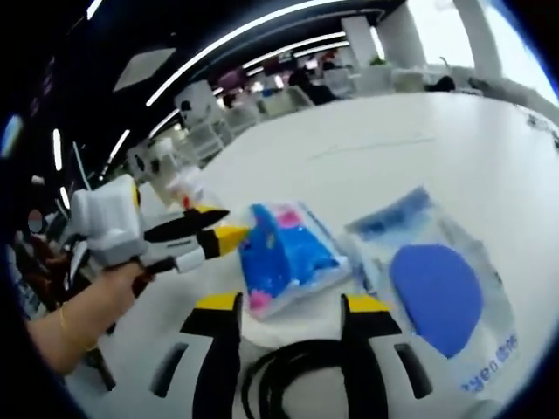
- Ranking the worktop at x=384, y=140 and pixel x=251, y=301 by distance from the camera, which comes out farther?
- the worktop at x=384, y=140
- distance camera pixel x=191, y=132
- 240.7 cm
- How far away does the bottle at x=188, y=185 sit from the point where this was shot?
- 23.7 cm
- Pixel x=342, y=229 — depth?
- 20.6 cm
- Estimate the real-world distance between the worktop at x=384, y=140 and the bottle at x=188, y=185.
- 37.3 cm
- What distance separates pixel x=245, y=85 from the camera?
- 283.0 cm
